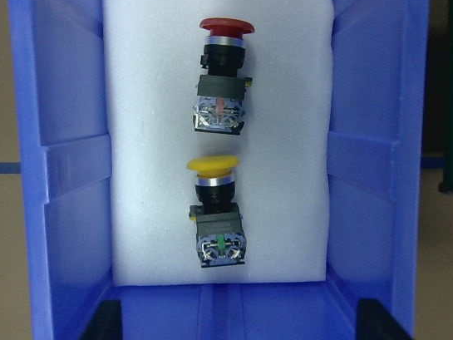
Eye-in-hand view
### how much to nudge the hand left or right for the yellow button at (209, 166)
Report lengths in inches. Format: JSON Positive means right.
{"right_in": -0.6}

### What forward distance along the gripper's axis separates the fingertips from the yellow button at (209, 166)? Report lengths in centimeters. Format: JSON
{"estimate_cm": 11.8}

